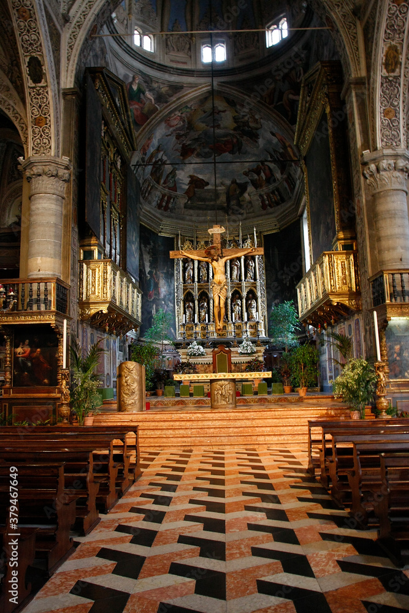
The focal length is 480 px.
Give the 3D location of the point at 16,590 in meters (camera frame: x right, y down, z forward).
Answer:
(-1.28, 1.93, 3.25)

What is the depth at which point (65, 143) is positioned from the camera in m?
14.8

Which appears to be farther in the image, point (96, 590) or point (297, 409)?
point (297, 409)

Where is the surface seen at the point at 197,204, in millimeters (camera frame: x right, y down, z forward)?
(-433, -6547, 30594)

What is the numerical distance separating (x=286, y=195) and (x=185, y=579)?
26075 mm

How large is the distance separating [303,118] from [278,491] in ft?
57.4

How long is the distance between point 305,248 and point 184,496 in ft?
68.6

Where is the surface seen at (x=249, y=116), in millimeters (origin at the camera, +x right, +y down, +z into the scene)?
(2504, -10507, 26328)

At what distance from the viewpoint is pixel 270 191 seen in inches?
1126

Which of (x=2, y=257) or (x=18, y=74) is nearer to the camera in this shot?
(x=18, y=74)

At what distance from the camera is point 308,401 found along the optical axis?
16297 mm

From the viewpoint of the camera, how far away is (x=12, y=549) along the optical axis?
10.4 feet

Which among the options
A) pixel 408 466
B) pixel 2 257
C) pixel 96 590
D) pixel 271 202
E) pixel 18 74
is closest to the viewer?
pixel 96 590

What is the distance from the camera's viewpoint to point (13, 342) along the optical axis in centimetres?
1304

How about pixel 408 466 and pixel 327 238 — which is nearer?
pixel 408 466

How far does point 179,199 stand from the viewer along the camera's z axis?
29969 millimetres

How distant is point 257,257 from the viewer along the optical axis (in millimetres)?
28953

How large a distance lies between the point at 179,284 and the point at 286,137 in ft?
34.0

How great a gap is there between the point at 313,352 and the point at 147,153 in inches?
569

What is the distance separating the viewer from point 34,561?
161 inches

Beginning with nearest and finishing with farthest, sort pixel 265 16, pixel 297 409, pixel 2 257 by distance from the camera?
pixel 297 409 < pixel 2 257 < pixel 265 16

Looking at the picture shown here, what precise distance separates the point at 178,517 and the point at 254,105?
23.8 metres

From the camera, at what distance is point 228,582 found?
3.68 meters
